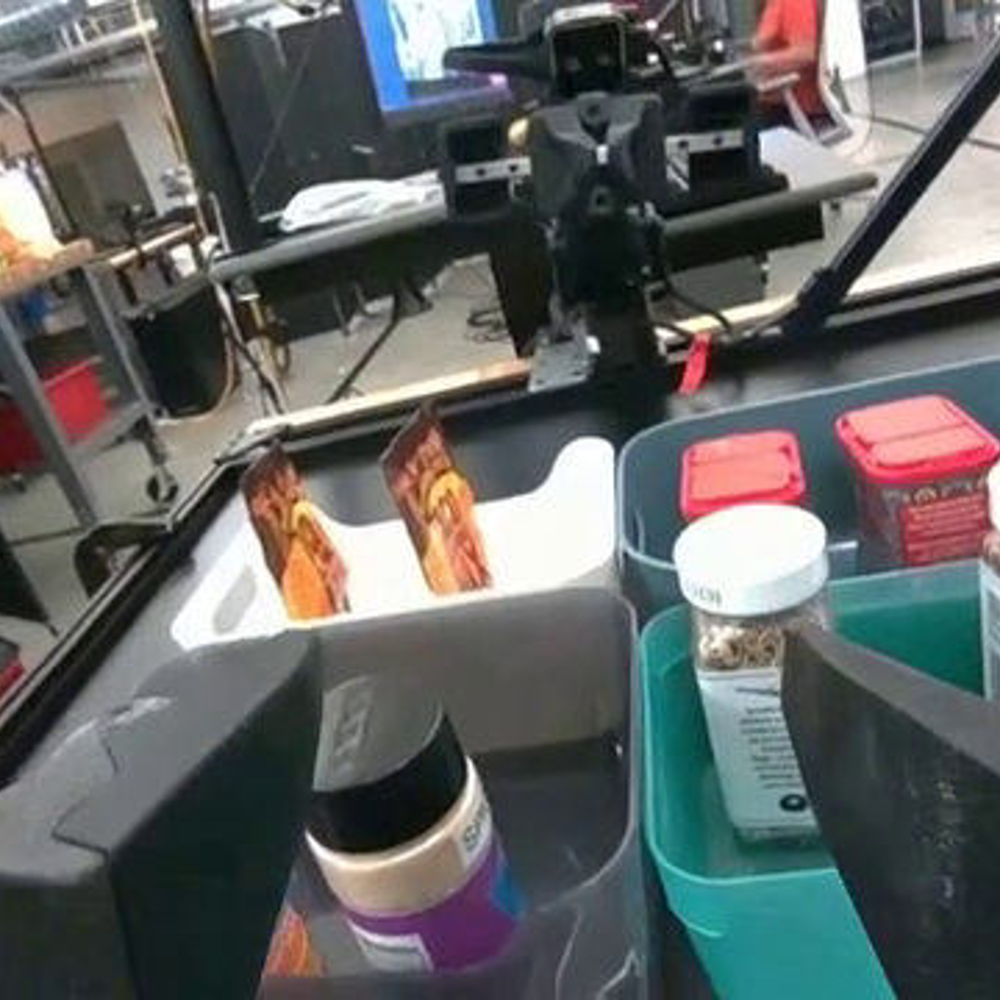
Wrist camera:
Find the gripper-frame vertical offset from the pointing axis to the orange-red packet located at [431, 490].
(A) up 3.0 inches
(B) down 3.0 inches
B

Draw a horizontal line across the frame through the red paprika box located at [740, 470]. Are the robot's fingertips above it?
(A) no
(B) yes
A

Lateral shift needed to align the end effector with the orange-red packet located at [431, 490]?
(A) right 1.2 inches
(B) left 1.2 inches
B

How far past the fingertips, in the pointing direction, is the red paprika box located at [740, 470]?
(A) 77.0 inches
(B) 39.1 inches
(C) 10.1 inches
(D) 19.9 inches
C

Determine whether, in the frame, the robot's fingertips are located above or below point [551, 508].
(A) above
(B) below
B

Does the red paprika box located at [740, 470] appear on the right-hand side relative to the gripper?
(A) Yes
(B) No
A

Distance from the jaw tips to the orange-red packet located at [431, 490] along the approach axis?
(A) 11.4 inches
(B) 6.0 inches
A

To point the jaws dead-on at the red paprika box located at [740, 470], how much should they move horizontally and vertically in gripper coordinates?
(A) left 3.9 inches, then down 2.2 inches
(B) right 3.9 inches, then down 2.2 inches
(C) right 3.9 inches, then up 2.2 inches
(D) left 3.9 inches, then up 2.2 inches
B

